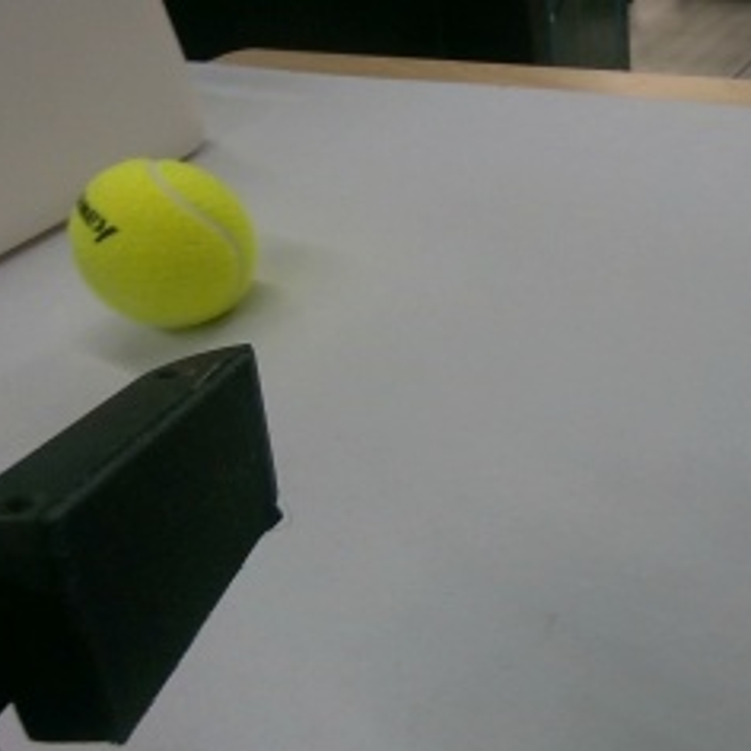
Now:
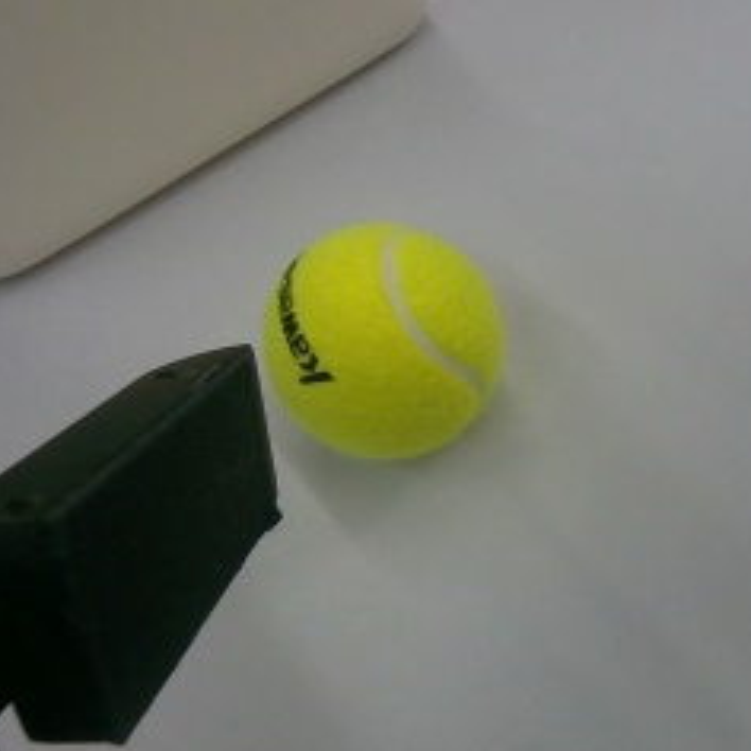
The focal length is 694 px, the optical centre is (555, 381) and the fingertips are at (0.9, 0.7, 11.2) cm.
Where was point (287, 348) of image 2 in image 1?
[84, 222]
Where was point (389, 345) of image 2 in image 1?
[156, 200]
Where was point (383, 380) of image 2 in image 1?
[154, 223]
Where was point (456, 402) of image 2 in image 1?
[214, 249]
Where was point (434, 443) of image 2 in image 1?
[212, 302]
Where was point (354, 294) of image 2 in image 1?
[130, 178]
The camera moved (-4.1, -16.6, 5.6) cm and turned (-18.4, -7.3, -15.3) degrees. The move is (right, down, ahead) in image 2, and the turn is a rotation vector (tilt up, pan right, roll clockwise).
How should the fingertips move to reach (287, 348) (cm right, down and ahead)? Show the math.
Match in image 1: (84, 222)
Lens distortion: small
With the camera's turn undone = (84, 222) rotated by (18.4, 7.3, 15.3) degrees = (232, -141)
Shift in y = -141 - 348 = -489 px
Pixels from centre = -141 - 381 = -522 px
Depth = (focal length · move down - pixels from centre · move ahead) / shift = (694 · (-16.6) - (-522) · 5.6) / (-489) = (-11520.4 - (-2923.2)) / (-489) = -8597.2 / (-489) = 17.6 cm
Right of the camera = (x - centre x) · depth / focal length = (287 - 555) · 17.6 / 694 = -6.8 cm
Down from the camera = (y - centre y) · depth / focal length = (348 - 381) · 17.6 / 694 = -0.8 cm
Offset = (right, down, depth) - fingertips = (-6.8, -0.8, 17.6) - (0.9, 0.7, 11.2) = (-7.7, -1.5, 6.4) cm
Between the fingers? no
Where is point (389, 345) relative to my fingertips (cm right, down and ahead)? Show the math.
Match in image 1: (156, 200)
Lens distortion: small
With the camera's turn undone = (156, 200) rotated by (18.4, 7.3, 15.3) degrees = (307, -152)
Shift in y = -152 - 345 = -497 px
Pixels from centre = -152 - 381 = -533 px
Depth = (focal length · move down - pixels from centre · move ahead) / shift = (694 · (-16.6) - (-533) · 5.6) / (-497) = (-11520.4 - (-2984.8)) / (-497) = -8535.6 / (-497) = 17.2 cm
Right of the camera = (x - centre x) · depth / focal length = (389 - 555) · 17.2 / 694 = -4.1 cm
Down from the camera = (y - centre y) · depth / focal length = (345 - 381) · 17.2 / 694 = -0.9 cm
Offset = (right, down, depth) - fingertips = (-4.1, -0.9, 17.2) - (0.9, 0.7, 11.2) = (-5.0, -1.6, 6.0) cm
Between the fingers? no
